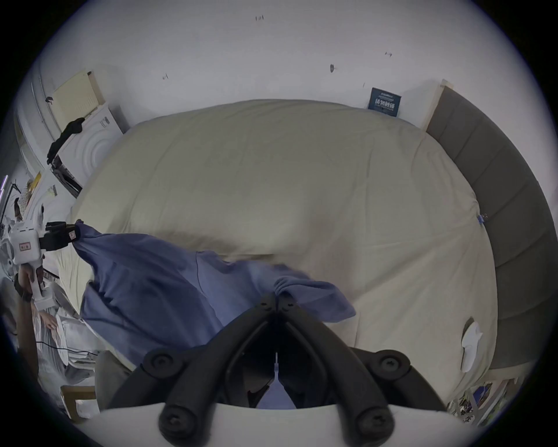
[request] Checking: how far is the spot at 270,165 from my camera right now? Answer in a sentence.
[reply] That's 40.6 cm.
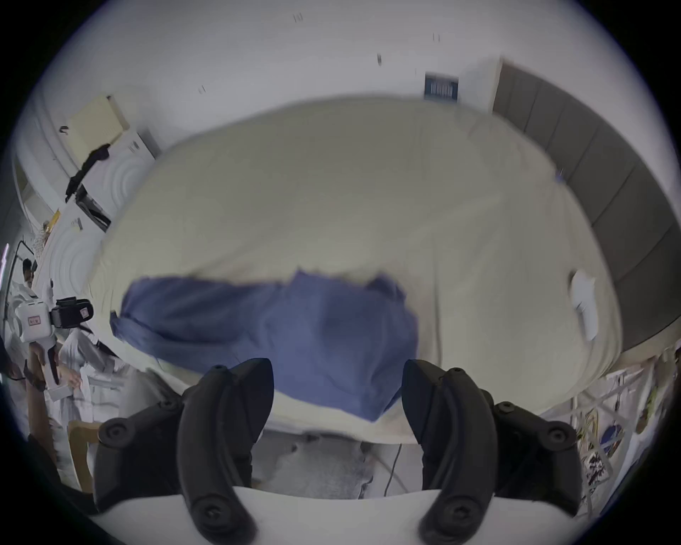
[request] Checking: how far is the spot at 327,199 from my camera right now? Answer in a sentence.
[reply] That's 36.5 cm.
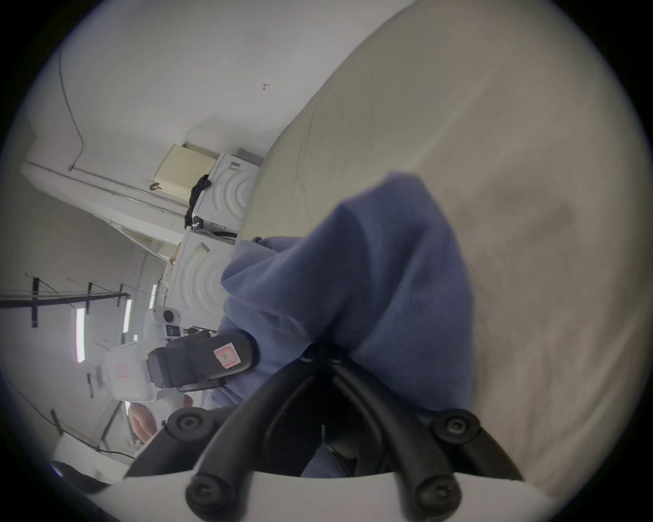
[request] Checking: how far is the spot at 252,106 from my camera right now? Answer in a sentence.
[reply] That's 90.6 cm.
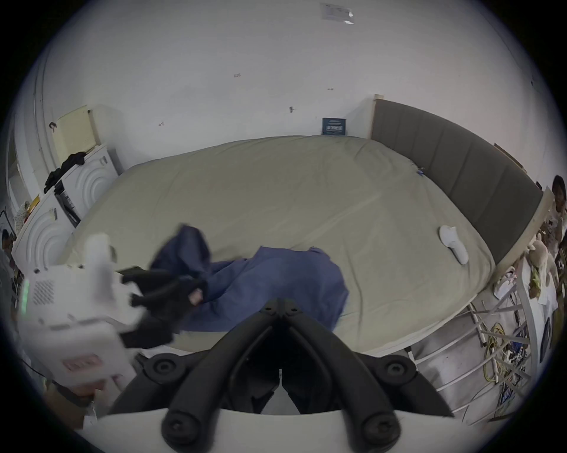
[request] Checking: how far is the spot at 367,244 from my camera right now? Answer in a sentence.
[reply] That's 36.4 cm.
